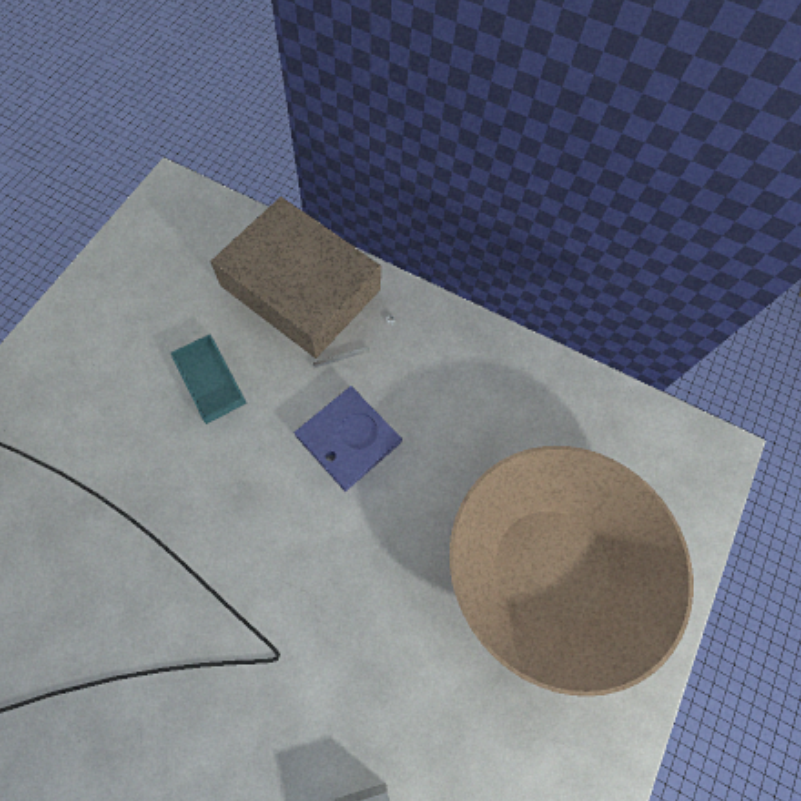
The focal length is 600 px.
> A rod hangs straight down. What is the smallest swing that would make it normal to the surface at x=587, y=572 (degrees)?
About 0 degrees
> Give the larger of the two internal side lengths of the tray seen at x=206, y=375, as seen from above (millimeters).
About 85 mm
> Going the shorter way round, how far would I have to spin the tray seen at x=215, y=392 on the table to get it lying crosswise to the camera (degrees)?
About 59 degrees
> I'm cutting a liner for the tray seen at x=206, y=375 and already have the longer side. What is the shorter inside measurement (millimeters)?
About 44 mm
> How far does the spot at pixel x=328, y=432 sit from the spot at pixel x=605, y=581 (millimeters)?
About 313 mm
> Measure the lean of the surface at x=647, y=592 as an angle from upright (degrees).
About 43 degrees
